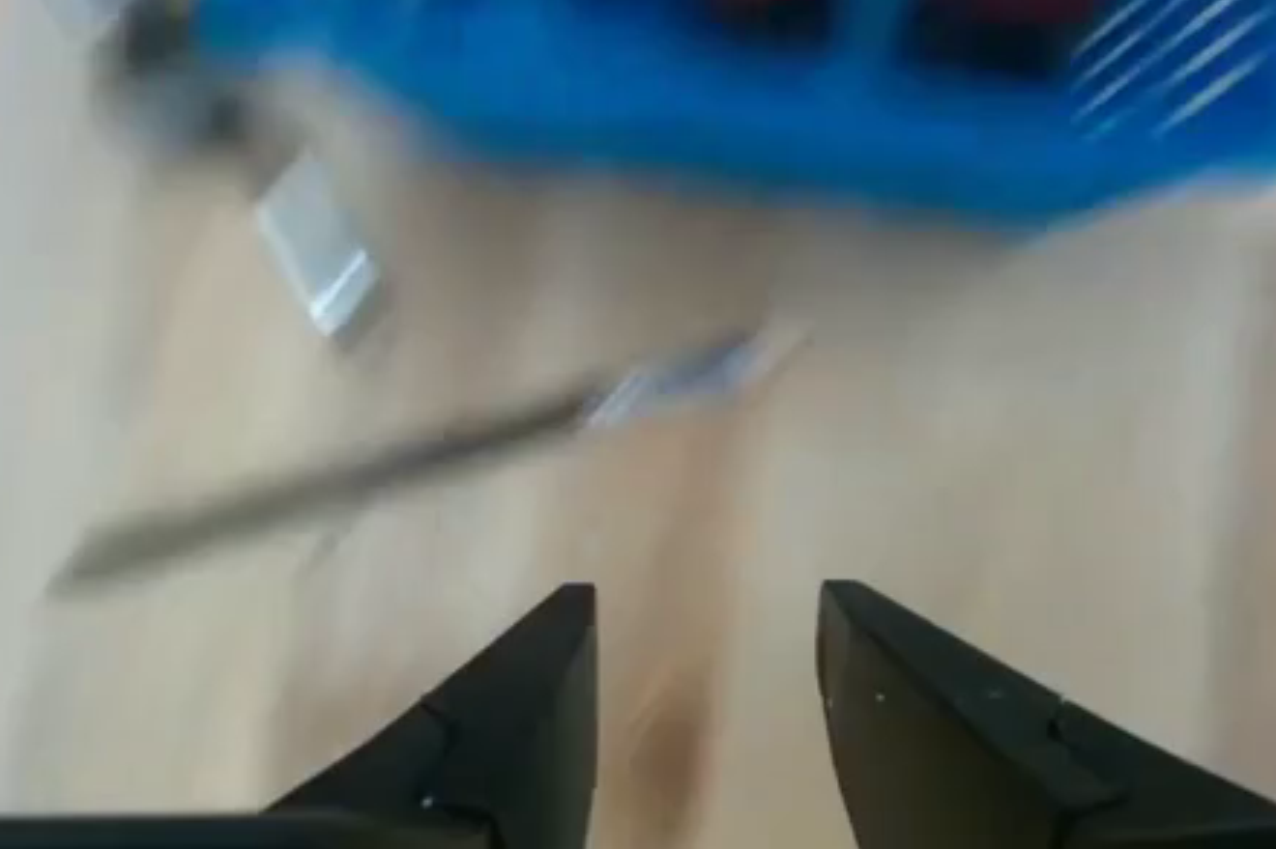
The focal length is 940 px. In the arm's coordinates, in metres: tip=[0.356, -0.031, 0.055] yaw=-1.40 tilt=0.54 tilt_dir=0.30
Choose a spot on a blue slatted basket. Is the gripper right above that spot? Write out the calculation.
Blue slatted basket: at (593, 73)
Where the gripper would land: (719, 631)
Error right in the image ≈ -0.016 m
Error up in the image ≈ 0.073 m
Image right, in the arm's axes = (cos(yaw), sin(yaw)) = (cos(-1.40), sin(-1.40)) = (0.170, -0.985)
Image up, in the arm's axes = (-sin(yaw), cos(yaw)) = (0.985, 0.170)
Move = error right × image right + error up × image up = -0.016 × (0.170, -0.985) + 0.073 × (0.985, 0.170) = (0.069, 0.028) m
Target = tip + move = (0.356, -0.031) + (0.069, 0.028) = (0.425, -0.003) m
Distance to move = √(0.069² + 0.028²) = 0.074 m
Lined up (within 0.02 m)? 0.074 ≥ 0.02, so no
